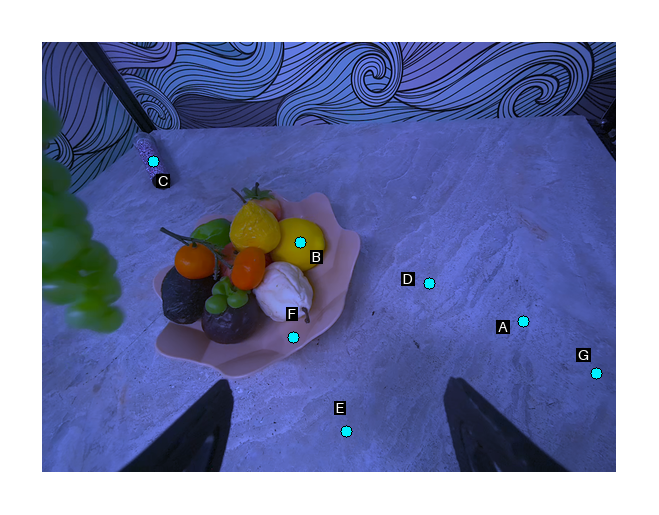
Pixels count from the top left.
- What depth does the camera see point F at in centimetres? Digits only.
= 26.1
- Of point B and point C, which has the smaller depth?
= point B
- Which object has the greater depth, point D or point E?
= point D
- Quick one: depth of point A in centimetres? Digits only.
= 26.5
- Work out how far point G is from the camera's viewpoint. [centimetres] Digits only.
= 22.6
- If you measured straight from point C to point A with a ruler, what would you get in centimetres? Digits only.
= 74.1
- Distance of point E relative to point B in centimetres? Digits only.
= 19.3
